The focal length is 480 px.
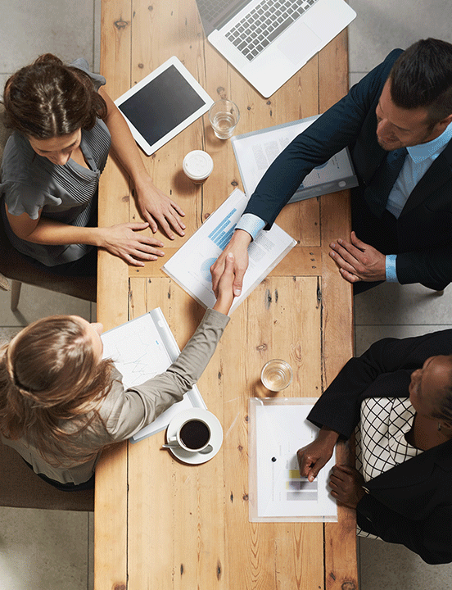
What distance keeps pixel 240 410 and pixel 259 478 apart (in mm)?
195

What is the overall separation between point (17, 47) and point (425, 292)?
2424mm

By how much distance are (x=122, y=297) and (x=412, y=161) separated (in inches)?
38.1

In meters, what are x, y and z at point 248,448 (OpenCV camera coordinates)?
(0.06, 0.44, 1.36)

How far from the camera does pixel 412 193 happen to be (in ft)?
4.87

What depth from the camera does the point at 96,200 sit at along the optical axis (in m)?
1.78

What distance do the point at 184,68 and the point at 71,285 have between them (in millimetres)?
891

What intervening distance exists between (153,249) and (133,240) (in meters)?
0.07

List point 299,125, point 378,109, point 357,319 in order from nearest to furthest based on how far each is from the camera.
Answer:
point 378,109 < point 299,125 < point 357,319

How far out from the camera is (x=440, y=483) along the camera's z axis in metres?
1.24

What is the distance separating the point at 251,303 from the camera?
1.44 m

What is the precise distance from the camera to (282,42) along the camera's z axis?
5.28ft

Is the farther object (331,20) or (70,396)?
(331,20)

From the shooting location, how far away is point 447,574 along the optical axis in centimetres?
213

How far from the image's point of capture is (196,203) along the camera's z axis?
59.8 inches

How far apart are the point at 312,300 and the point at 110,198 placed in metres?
0.72

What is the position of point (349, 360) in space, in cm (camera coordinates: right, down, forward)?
(36, 19, 141)

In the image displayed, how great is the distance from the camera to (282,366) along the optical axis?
4.60ft

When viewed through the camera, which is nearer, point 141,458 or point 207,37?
point 141,458

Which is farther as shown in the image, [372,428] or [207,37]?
[207,37]

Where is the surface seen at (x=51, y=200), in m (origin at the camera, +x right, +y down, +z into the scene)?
(-0.51, -0.28, 1.40)

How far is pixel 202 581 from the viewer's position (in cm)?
129

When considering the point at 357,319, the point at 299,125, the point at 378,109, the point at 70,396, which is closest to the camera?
the point at 70,396
